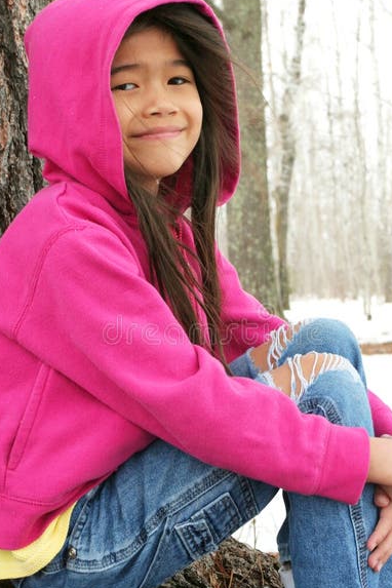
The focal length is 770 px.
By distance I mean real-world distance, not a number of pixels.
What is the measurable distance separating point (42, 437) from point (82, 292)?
27 cm

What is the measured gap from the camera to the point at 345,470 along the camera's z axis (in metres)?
1.29

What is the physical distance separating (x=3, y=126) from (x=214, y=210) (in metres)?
0.56

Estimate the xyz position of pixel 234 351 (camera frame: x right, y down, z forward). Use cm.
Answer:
(10, 15, 203)

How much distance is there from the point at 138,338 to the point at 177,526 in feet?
1.13

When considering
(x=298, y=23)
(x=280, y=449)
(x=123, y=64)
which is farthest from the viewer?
(x=298, y=23)

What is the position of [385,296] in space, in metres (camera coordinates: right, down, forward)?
(5.35, 0.06, 21.52)

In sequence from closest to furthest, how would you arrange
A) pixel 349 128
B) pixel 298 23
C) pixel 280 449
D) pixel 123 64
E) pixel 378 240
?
1. pixel 280 449
2. pixel 123 64
3. pixel 298 23
4. pixel 349 128
5. pixel 378 240

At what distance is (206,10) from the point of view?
1.74 metres

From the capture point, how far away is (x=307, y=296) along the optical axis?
106 feet

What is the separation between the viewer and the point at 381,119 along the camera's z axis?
24.2 meters

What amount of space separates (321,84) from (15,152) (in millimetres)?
25561

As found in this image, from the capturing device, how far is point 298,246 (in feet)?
107

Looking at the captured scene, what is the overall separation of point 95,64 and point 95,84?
4 centimetres

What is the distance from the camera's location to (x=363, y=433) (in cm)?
134

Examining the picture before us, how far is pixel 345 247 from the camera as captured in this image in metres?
27.6

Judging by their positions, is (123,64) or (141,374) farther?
(123,64)

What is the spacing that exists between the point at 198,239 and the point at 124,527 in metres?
0.78

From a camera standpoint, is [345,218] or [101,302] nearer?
[101,302]

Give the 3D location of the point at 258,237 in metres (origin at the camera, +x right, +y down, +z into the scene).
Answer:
(0.64, -0.58, 7.88)

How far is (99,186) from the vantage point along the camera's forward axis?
155cm

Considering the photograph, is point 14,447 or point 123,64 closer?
point 14,447

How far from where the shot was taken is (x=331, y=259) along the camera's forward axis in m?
33.0
